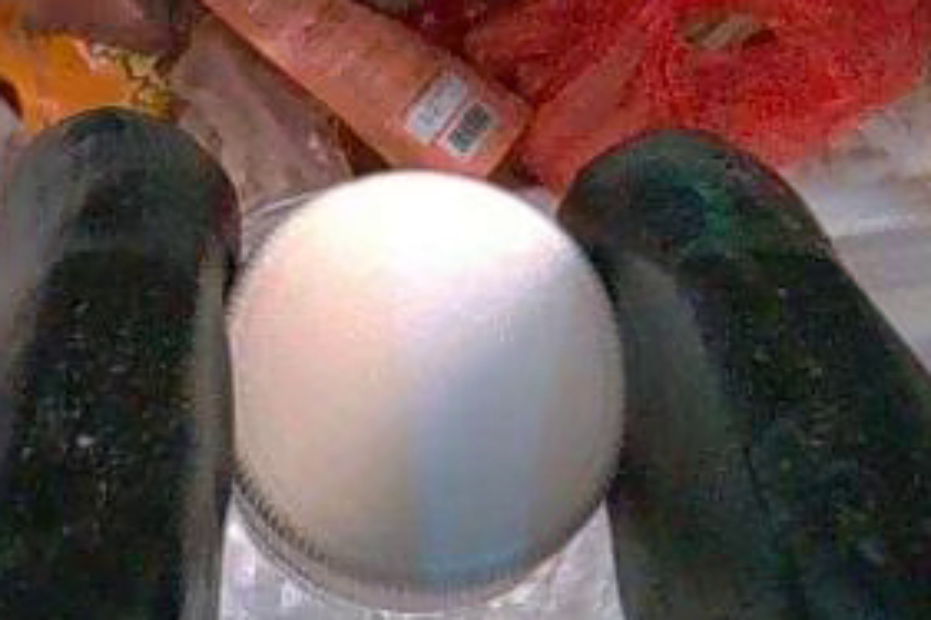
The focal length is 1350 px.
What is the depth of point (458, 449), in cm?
8.4
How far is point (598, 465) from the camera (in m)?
0.085
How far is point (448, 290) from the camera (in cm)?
8.8
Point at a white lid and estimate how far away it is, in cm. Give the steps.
Position in the image: (429, 369)
Endpoints: (416, 172), (439, 599)
Span in the image = sqrt((439 - 416)**2 + (599 - 172)**2) = 428 px
Actual span ~ 2.7 cm
Depth = focal length * actual span / span in the image = 1350 * 2.7 / 428 = 8.5 cm
